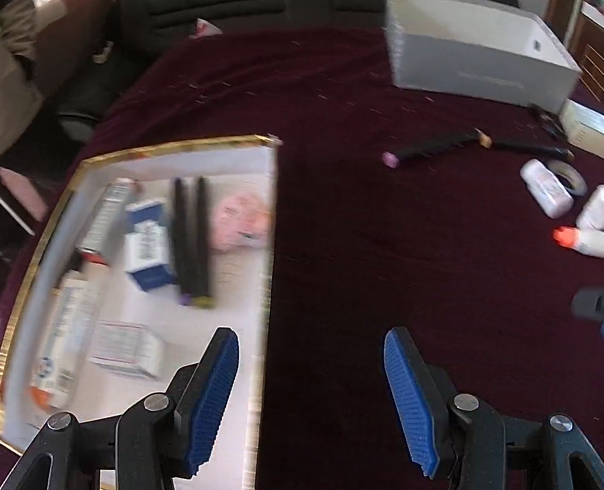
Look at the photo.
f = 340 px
Tell me if point (357, 130) is beyond 0.8m from the camera. (Y/N)
N
Does point (136, 128) lie beyond 0.6m of the camera? (Y/N)
N
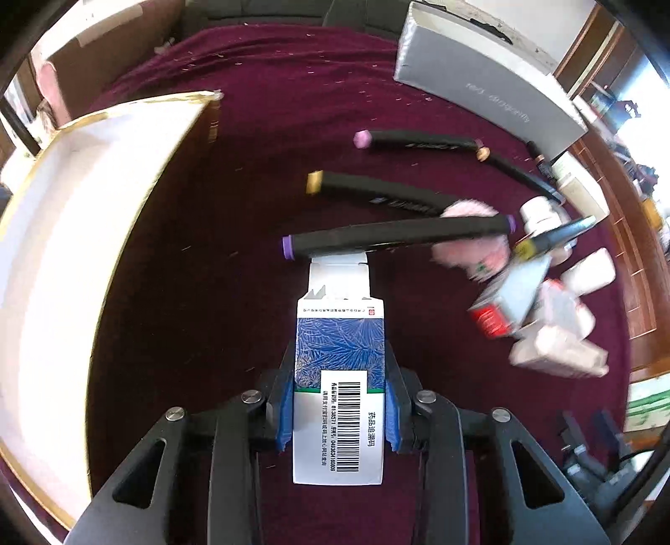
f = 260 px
Tell me if point (235, 312) is beyond 0.3m from the camera. (Y/N)
N
Does point (464, 400) lie beyond 0.087m of the camera? (Y/N)
Y
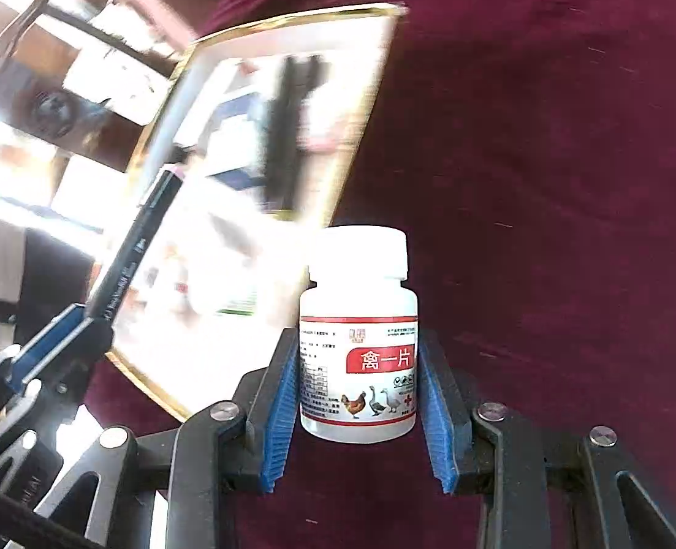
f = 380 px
Tell me if point (531, 154) is beyond 0.25m from the camera. (Y/N)
N
Does point (173, 322) lie beyond 0.6m of the camera? (Y/N)
N
